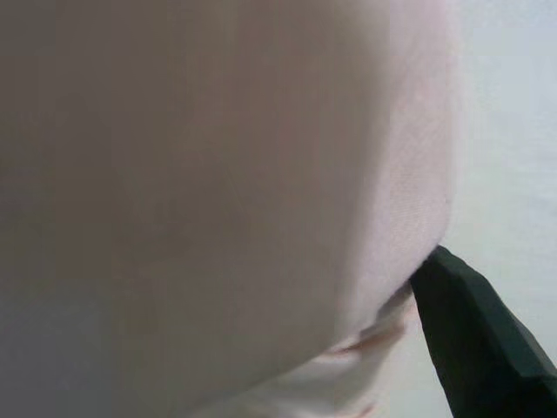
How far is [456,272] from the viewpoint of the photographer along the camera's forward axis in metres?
0.08

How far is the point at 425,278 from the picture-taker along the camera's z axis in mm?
88

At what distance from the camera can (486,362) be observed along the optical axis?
0.218 ft

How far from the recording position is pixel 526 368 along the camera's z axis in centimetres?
5.9

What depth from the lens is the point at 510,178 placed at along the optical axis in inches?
6.96
